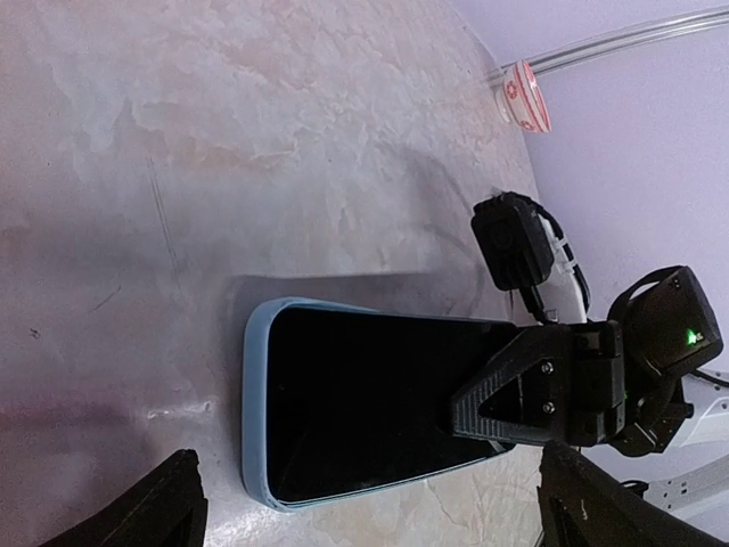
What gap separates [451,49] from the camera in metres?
0.405

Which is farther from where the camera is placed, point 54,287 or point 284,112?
point 284,112

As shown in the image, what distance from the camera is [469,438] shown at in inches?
6.90

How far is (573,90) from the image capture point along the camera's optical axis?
65.3cm

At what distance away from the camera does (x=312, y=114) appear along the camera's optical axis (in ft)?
0.610

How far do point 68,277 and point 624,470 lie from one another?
2.770ft

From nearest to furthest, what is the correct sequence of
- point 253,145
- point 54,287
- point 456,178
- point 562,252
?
point 54,287 < point 253,145 < point 562,252 < point 456,178

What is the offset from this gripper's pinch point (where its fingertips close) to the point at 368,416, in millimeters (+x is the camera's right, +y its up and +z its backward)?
(0, -2, -49)

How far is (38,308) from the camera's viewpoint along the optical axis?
8.0cm

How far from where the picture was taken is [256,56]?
0.525ft

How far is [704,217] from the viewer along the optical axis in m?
0.518

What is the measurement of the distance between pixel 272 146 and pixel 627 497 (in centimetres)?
16.8

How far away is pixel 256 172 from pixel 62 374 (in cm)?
10.3

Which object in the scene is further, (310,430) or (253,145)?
(253,145)

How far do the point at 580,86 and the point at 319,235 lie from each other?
72.7cm

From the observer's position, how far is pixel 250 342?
4.94 inches

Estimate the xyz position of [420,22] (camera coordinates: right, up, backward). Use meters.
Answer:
(0.055, 0.253, -0.347)

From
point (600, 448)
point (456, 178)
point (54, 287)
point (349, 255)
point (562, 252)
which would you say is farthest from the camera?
point (600, 448)

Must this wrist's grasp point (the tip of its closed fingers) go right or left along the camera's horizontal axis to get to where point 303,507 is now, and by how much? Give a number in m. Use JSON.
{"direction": "left", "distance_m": 0.023}

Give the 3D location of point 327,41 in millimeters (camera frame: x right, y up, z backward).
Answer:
(-22, 135, -207)

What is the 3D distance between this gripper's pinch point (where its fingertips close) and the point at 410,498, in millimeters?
124

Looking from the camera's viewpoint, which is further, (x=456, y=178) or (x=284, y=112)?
(x=456, y=178)

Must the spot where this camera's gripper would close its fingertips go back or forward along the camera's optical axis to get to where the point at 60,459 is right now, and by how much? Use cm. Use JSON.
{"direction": "back", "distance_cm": 1.8}

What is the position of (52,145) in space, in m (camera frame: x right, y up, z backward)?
(-0.090, 0.037, -0.087)

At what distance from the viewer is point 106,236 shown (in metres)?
0.100

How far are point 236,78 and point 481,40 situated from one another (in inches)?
24.50

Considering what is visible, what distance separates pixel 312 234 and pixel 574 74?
74.3 cm
